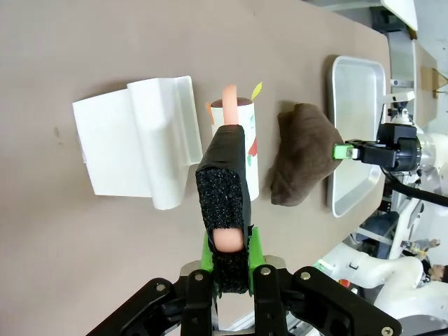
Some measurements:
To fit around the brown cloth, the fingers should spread 9 centimetres.
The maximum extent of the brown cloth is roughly 16 centimetres.
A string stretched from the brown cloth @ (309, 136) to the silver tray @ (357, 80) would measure 31 centimetres.
